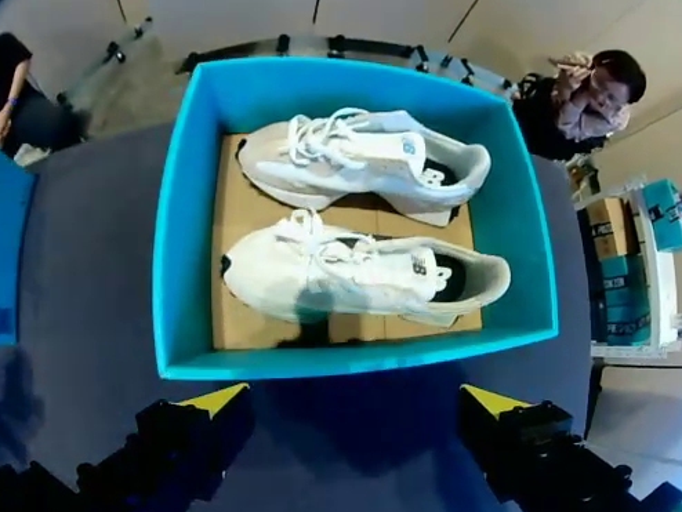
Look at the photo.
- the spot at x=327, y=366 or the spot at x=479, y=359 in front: the spot at x=327, y=366
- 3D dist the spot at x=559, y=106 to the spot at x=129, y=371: 1.437 m
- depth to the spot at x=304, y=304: 0.259 m
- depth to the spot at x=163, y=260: 0.191 m
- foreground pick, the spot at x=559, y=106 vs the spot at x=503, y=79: the spot at x=559, y=106
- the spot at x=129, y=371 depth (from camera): 0.278 m
